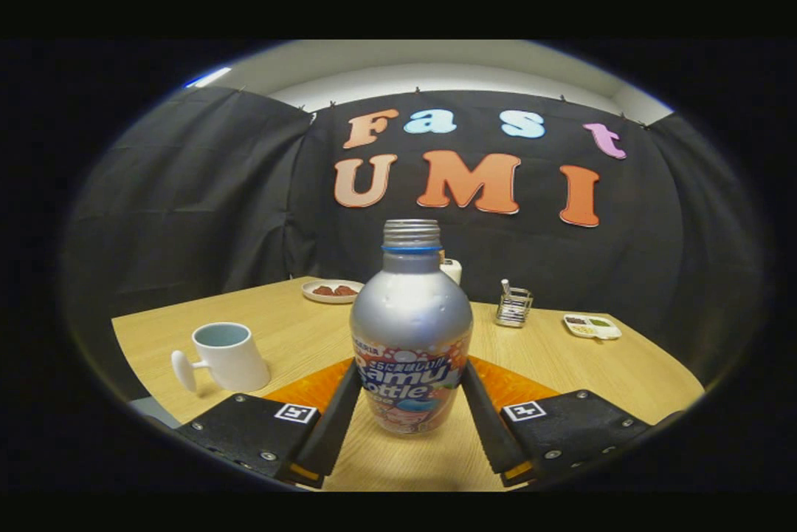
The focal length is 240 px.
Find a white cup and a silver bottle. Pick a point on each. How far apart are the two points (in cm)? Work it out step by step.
White cup: pixel (229, 372), depth ≈ 17.6 cm
Silver bottle: pixel (412, 312), depth ≈ 10.0 cm
Offset across the image ≈ 20.4 cm
Depth offset = 17.6 − 10.0 = 7.6 cm
Straight-line distance = √(offset across the image² + depth offset²) = √(20.4² + 7.6²) = 21.8 cm
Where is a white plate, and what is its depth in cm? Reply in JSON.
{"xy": [606, 333], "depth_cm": 42.7}
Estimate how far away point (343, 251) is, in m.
0.929
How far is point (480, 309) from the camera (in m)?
0.651
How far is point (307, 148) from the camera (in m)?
0.841
